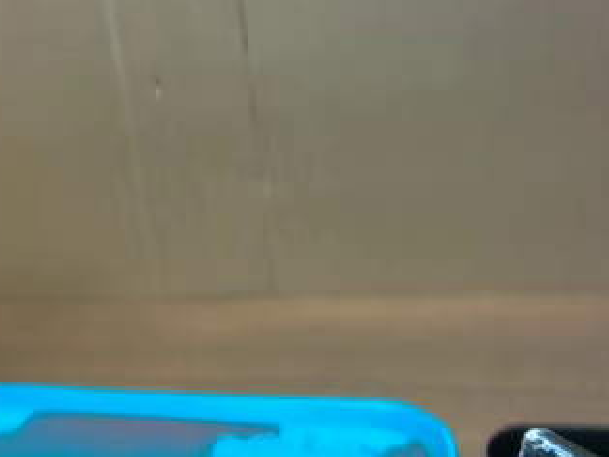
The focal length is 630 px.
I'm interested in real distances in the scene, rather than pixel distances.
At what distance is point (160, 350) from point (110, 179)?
207mm

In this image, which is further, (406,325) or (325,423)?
(406,325)

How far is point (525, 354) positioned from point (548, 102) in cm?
21.7

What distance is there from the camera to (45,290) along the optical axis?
0.73 metres

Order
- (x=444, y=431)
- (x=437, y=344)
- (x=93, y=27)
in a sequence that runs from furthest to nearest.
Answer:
(x=93, y=27)
(x=437, y=344)
(x=444, y=431)

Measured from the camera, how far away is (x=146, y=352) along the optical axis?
0.58m

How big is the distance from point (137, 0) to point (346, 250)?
326 millimetres

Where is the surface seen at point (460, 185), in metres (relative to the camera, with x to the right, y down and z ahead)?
(0.142, -0.040, 0.609)

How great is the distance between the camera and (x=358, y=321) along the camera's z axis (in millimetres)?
602

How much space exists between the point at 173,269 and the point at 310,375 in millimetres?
239

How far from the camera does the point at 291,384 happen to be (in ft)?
1.67

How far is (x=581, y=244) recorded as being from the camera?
1.996ft

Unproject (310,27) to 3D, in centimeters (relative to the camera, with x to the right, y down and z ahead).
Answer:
(0.3, -18.5, 58.4)

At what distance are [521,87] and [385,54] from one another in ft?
0.39

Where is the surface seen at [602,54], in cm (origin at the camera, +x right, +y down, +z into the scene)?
(24.3, -14.4, 55.6)

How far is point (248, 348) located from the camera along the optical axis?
1.870ft

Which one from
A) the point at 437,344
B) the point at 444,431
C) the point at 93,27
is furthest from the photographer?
the point at 93,27

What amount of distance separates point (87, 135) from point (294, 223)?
0.804 feet

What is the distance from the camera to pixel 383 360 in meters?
0.53

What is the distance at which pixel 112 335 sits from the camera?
619 mm

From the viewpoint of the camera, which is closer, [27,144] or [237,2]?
[237,2]

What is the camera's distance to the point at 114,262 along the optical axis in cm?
69.8

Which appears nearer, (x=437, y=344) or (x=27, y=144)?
(x=437, y=344)
